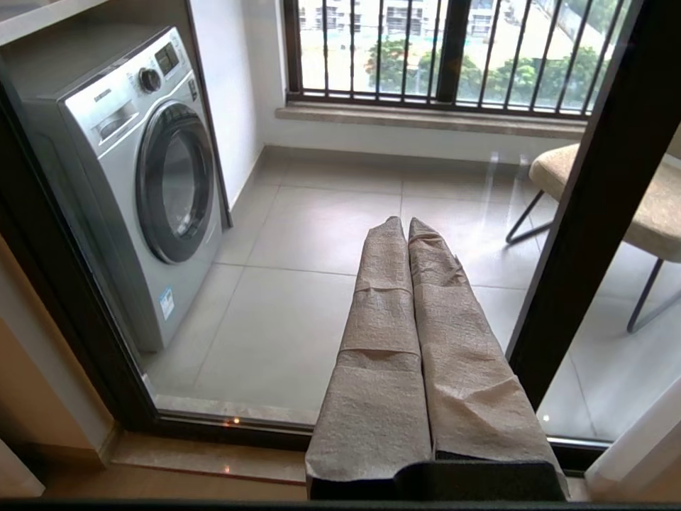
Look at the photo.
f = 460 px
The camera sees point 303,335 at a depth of 151.0 cm.
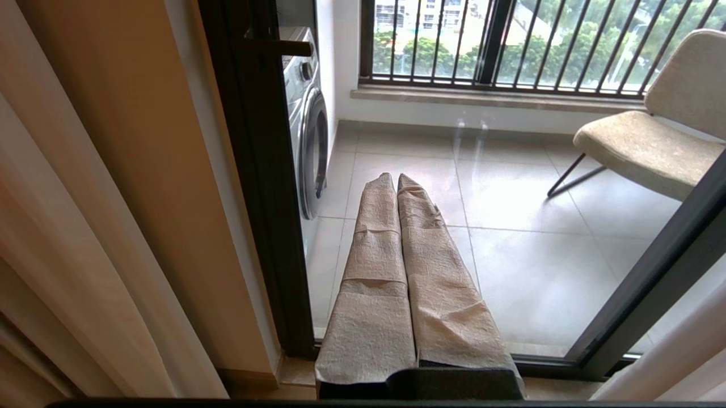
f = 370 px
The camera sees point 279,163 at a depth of 73.0 cm.
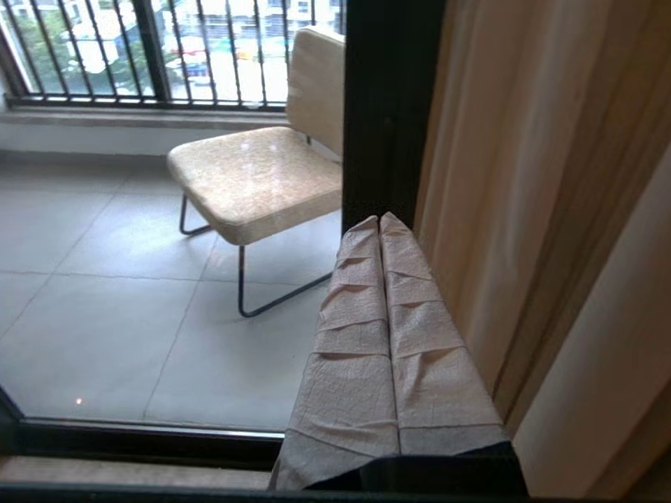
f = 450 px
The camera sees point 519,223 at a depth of 42.2 cm.
